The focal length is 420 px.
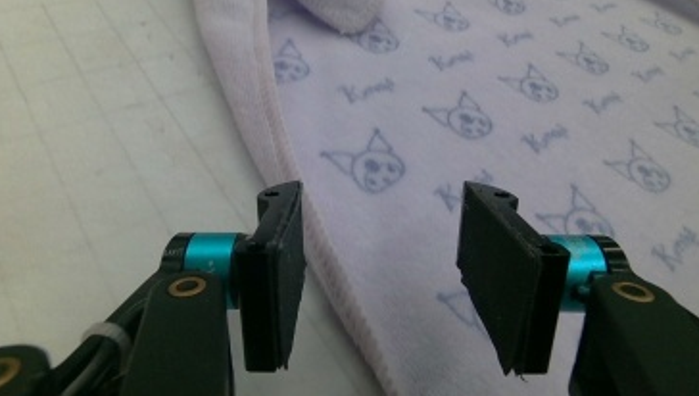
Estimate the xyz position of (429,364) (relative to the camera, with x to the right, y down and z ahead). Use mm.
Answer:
(18, 37, 94)

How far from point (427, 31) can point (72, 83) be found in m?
0.162

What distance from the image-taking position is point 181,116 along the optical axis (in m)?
0.147

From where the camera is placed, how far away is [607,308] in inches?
2.55

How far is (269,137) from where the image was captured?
0.420 ft

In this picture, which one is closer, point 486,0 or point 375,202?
point 375,202

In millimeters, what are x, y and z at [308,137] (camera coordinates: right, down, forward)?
(-14, -20, 141)

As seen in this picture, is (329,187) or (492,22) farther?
(492,22)

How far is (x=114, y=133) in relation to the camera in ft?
0.447

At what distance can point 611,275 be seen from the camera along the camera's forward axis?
0.238 ft

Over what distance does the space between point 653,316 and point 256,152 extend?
0.347ft

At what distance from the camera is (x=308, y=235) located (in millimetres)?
103

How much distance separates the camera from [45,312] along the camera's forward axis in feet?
0.327

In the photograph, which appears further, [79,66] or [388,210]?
[79,66]

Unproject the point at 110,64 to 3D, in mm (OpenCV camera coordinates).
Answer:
(-91, -51, 155)

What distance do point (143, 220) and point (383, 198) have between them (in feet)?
0.234

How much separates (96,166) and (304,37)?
0.098m

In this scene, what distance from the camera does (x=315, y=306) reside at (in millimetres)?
101

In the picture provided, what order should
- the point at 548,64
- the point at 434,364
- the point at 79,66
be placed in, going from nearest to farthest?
the point at 434,364 → the point at 79,66 → the point at 548,64

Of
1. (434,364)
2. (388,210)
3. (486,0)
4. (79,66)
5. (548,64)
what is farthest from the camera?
(486,0)

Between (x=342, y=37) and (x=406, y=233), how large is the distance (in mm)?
110

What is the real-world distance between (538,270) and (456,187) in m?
0.078

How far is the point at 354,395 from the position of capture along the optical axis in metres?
0.104
